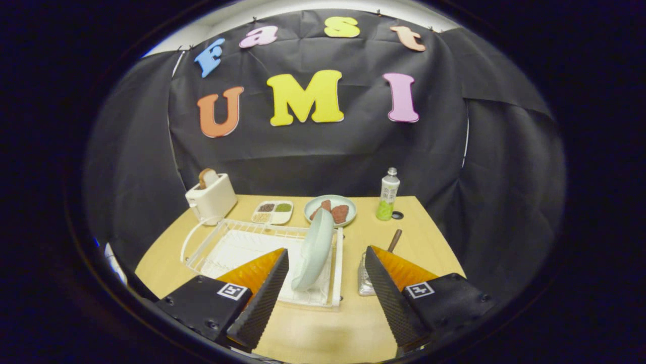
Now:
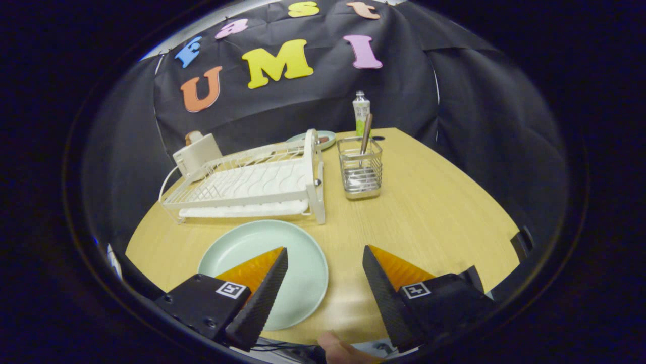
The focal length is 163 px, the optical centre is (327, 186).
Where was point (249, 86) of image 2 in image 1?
[271, 122]
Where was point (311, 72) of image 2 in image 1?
[341, 117]
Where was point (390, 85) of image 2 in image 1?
[420, 142]
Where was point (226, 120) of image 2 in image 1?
[243, 156]
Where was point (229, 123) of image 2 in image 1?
[247, 161]
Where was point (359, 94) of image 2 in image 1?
[391, 172]
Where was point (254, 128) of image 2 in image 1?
[271, 172]
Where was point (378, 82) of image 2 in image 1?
[408, 137]
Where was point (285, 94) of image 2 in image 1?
[310, 140]
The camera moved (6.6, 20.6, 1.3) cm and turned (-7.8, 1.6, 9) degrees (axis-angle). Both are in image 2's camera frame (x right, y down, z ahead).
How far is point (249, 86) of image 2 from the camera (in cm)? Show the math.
Same point in image 1: (271, 122)
Lens distortion: too large to triangulate
Depth: about 58.9 cm
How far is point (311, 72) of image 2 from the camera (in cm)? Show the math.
Same point in image 1: (341, 117)
Lens distortion: too large to triangulate
Depth: about 58.6 cm
